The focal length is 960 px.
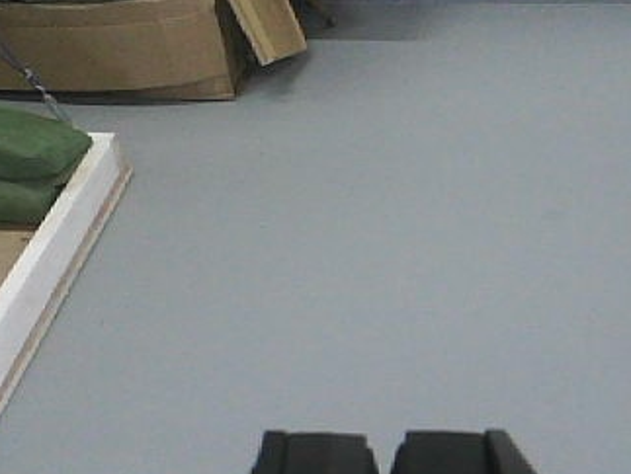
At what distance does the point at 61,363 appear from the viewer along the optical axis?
58.92 inches

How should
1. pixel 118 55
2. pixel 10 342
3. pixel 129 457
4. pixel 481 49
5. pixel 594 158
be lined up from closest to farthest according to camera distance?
pixel 129 457, pixel 10 342, pixel 594 158, pixel 118 55, pixel 481 49

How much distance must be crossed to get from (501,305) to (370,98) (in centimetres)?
75.3

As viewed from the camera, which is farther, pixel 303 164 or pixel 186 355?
pixel 303 164

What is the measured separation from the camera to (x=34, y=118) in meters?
1.781

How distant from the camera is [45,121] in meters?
1.771

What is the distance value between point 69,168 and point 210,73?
1.583ft

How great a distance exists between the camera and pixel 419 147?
1.951 metres

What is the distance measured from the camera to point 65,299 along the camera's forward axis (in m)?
1.622

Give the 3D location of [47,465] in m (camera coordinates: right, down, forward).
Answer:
(-0.358, 0.308, 1.332)

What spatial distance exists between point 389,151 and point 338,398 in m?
0.697

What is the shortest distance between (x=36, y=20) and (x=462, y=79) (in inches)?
36.23

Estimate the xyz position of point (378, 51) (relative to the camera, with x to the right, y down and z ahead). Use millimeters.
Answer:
(151, -447, 2322)

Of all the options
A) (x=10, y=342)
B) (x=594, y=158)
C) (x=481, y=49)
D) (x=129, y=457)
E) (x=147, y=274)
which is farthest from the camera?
(x=481, y=49)

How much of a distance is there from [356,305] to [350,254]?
5.44 inches

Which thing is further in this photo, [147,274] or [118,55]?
[118,55]

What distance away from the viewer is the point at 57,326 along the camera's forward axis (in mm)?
1569

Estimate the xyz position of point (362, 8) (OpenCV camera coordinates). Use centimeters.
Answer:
(12.4, -60.2, 254.2)

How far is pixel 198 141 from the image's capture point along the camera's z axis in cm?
202.9

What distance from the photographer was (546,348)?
4.743ft

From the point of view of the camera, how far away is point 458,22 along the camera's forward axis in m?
2.440

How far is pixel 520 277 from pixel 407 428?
0.447 metres

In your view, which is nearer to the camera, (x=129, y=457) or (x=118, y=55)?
(x=129, y=457)
